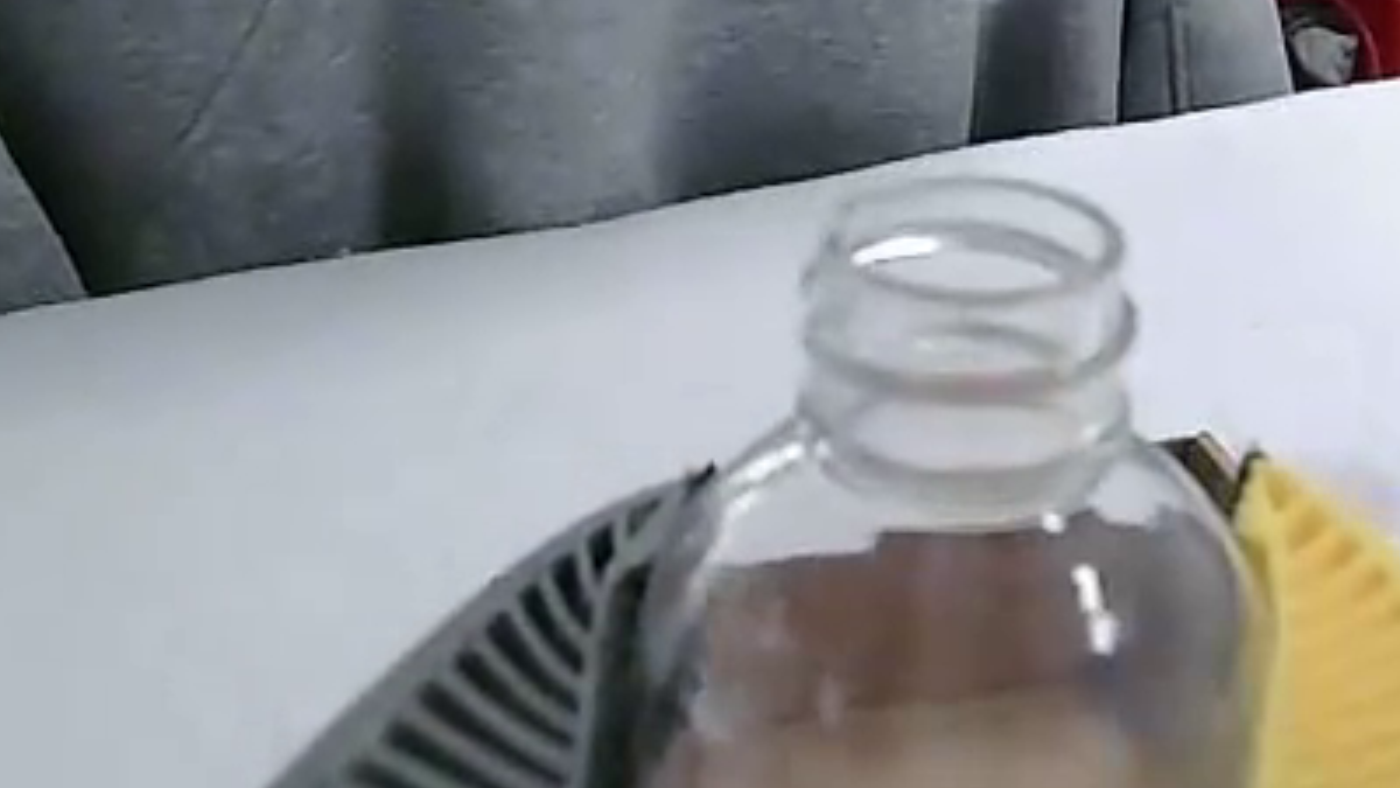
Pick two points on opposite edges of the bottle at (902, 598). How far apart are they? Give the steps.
Physical size ≈ 4.1 cm
Edges: (645, 598), (1261, 598)
Apparent size = 1261 − 645 = 616 px
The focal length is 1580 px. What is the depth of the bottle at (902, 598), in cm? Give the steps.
Depth = focal length × physical size ÷ apparent size = 1580 × 4.1 ÷ 616 = 10.5 cm
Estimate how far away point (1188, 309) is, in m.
0.484
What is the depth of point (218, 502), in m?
0.404
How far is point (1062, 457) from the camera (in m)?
0.102
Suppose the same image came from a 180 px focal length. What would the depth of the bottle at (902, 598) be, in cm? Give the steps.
Depth = focal length × physical size ÷ apparent size = 180 × 4.1 ÷ 616 = 1.2 cm
